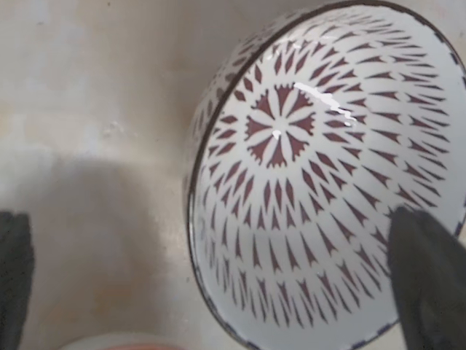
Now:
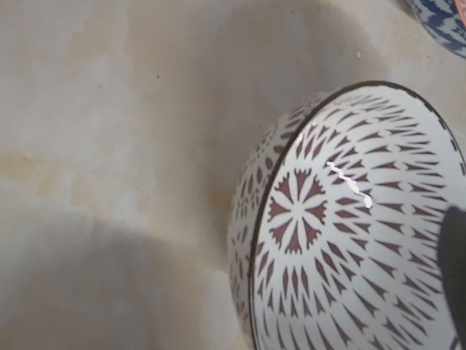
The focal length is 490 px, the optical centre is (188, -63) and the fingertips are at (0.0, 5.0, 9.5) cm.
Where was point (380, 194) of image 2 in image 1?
[375, 103]
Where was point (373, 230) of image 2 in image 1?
[367, 139]
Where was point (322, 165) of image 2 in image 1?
[307, 77]
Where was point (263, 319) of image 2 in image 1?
[237, 237]
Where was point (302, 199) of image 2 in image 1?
[285, 114]
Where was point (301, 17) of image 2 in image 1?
out of view
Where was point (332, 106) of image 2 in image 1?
[303, 26]
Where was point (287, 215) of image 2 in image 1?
[267, 131]
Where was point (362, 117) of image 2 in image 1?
[347, 30]
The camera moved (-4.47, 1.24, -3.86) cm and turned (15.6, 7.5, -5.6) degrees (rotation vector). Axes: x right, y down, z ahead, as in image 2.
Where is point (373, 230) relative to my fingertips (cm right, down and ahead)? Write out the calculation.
Same point in image 1: (367, 139)
Lens distortion: small
With the camera's turn undone = (367, 139) rotated by (-15.6, -7.5, 5.6) degrees = (291, 324)
Disparity in y = 324 - 230 = 94 px
Pixels from centre = 324 - (-63) = 387 px
Depth = (focal length * move down - pixels from centre * move ahead) / disparity = (490 * 1.24 - 387 * (-3.86)) / 94 = (607.6 - (-1493.82)) / 94 = 2101.42 / 94 = 22.4 cm
Right of the camera ≈ 8.4 cm
Down from the camera ≈ 12.5 cm
From the fingertips = (right, down, depth) - fingertips = (8.4, 12.5, 22.4) - (0.0, 5.0, 9.5) = (8.4, 7.5, 12.9) cm
Between the fingers? no
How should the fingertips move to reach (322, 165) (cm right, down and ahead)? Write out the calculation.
Same point in image 1: (307, 77)
Lens distortion: small
With the camera's turn undone = (307, 77) rotated by (-15.6, -7.5, 5.6) degrees = (229, 242)
Disparity in x = 229 - 322 = -93 px
Pixels from centre = 229 - 188 = 41 px
Depth = (focal length * move right - pixels from centre * move ahead) / disparity = (490 * (-4.47) - 41 * (-3.86)) / (-93) = (-2190.3 - (-158.26)) / (-93) = -2032.04 / (-93) = 21.8 cm
Right of the camera ≈ 5.9 cm
Down from the camera ≈ 9.4 cm
From the fingertips = (right, down, depth) - fingertips = (5.9, 9.4, 21.8) - (0.0, 5.0, 9.5) = (5.9, 4.4, 12.3) cm
Between the fingers? no
